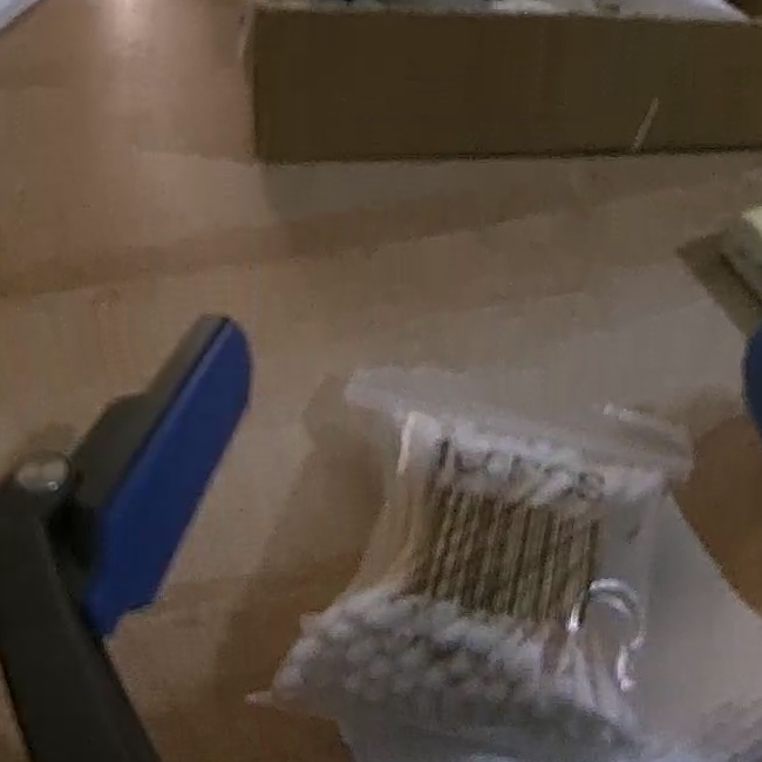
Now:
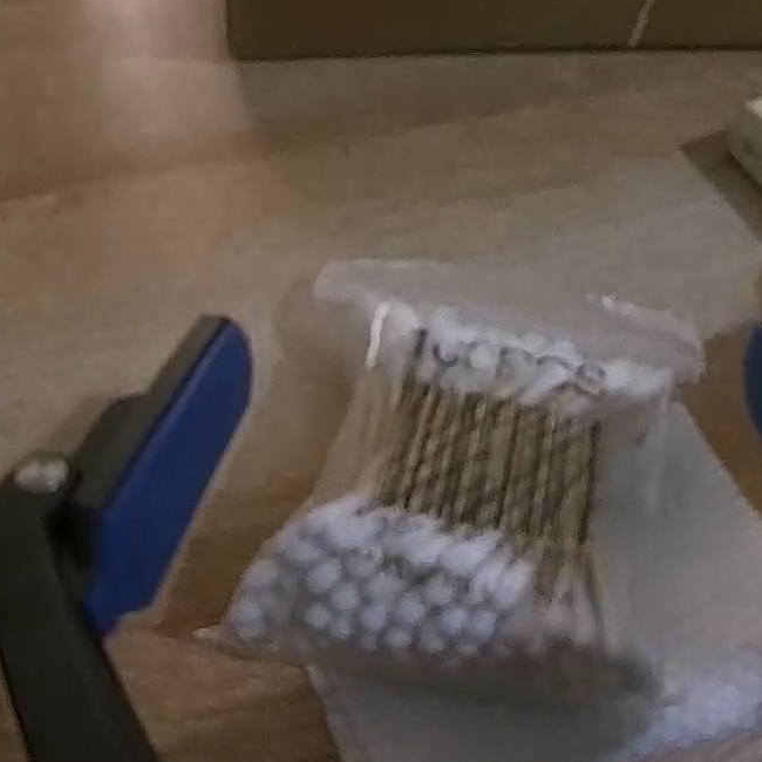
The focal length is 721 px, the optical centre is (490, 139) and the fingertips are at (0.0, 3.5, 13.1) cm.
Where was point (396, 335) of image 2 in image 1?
[422, 446]
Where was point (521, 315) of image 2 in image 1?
[529, 422]
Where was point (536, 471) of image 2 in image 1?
[544, 563]
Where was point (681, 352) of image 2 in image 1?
[672, 453]
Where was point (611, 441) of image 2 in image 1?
[608, 536]
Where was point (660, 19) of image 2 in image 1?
[662, 124]
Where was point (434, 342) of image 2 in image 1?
[455, 452]
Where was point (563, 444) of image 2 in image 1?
[567, 540]
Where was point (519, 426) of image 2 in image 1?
[529, 524]
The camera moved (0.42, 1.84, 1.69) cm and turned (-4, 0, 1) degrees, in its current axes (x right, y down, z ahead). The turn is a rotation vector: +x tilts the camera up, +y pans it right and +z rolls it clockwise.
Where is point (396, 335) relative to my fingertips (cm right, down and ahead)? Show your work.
Same point in image 1: (422, 446)
Lens distortion: too large to triangulate
Depth ≈ 12.9 cm
Right of the camera = (x − centre x) × depth / focal length = (396 − 490) × 12.9 / 721 = -1.7 cm
Down from the camera = (y − centre y) × depth / focal length = (335 − 139) × 12.9 / 721 = 3.5 cm
From the fingertips = (right, down, depth) − fingertips = (-1.7, 3.5, 12.9) − (0.0, 3.5, 13.1) = (-1.7, 0.0, -0.2) cm
Is that point where the fingertips would close? yes
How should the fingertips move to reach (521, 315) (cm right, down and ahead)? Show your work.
Same point in image 1: (529, 422)
Lens distortion: too large to triangulate
Depth ≈ 14.7 cm
Right of the camera = (x − centre x) × depth / focal length = (521 − 490) × 14.7 / 721 = 0.6 cm
Down from the camera = (y − centre y) × depth / focal length = (315 − 139) × 14.7 / 721 = 3.6 cm
From the fingertips = (right, down, depth) − fingertips = (0.6, 3.6, 14.7) − (0.0, 3.5, 13.1) = (0.6, 0.1, 1.6) cm
Is that point where the fingertips would close? no
